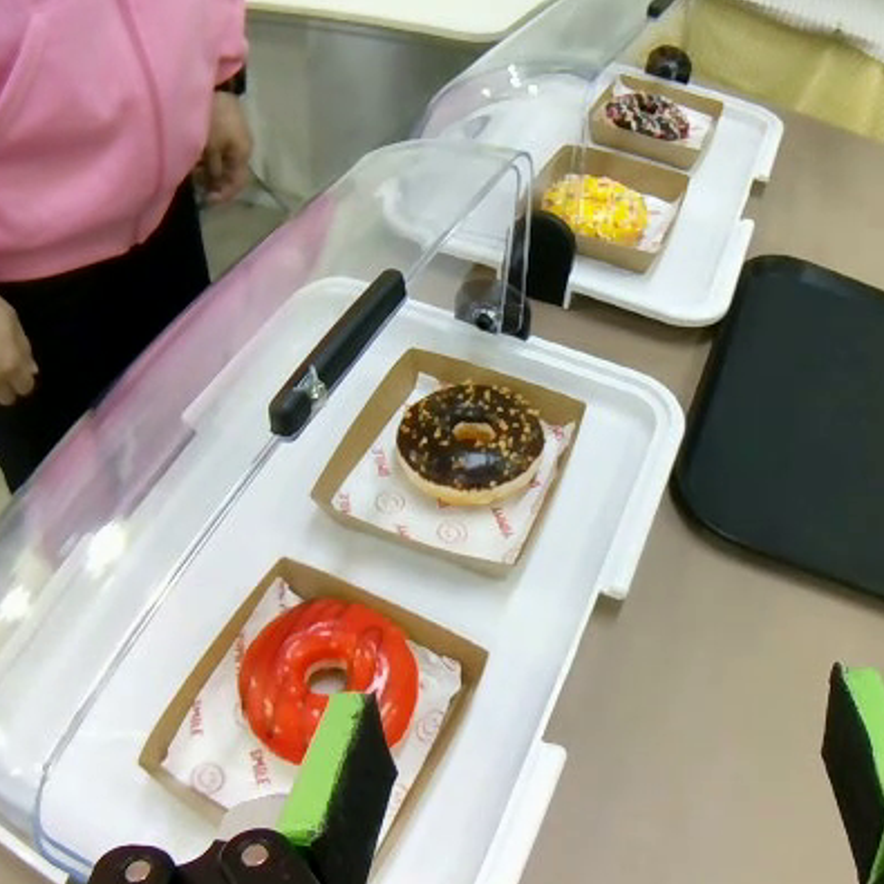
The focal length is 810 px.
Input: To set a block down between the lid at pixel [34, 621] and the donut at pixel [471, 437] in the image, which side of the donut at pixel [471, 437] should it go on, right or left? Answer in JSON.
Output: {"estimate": "left"}
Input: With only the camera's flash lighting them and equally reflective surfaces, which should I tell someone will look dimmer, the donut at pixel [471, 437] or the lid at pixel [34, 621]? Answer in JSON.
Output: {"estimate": "the donut"}
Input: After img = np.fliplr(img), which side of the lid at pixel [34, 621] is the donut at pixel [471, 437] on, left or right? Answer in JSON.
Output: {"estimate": "left"}
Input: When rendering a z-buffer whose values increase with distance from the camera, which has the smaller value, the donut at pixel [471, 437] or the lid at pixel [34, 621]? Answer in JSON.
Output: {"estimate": "the lid"}
